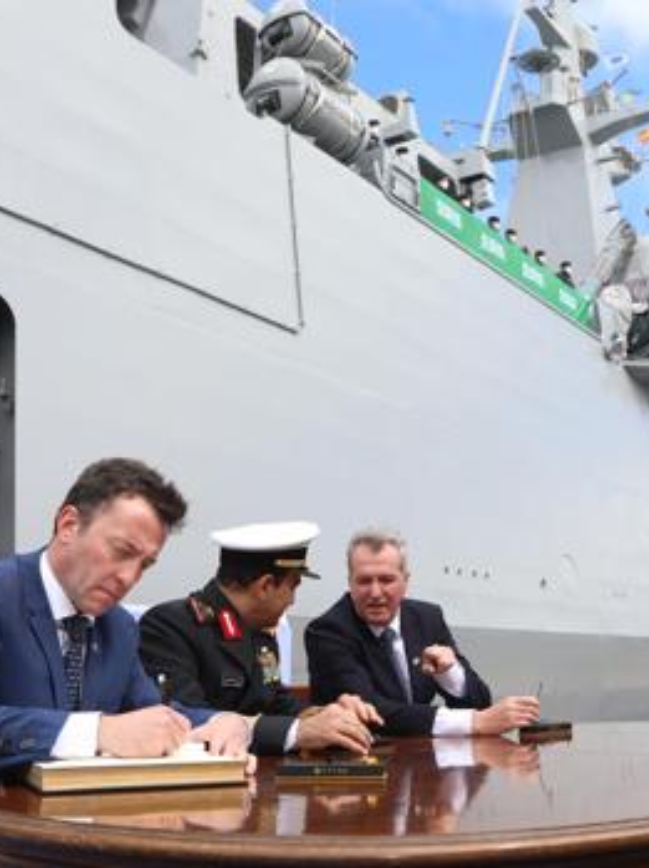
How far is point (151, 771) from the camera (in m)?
1.480
